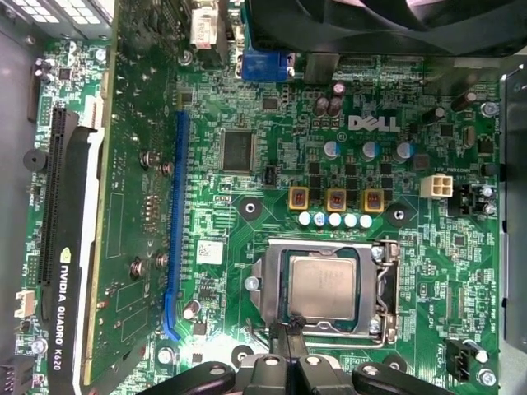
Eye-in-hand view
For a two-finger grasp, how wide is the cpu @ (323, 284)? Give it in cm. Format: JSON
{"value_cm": 3.2}
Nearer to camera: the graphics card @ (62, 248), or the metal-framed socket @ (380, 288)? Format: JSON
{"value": "graphics card"}
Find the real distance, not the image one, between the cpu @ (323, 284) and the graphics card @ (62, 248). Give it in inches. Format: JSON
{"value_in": 4.4}
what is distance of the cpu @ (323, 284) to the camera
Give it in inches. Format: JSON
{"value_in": 6.2}
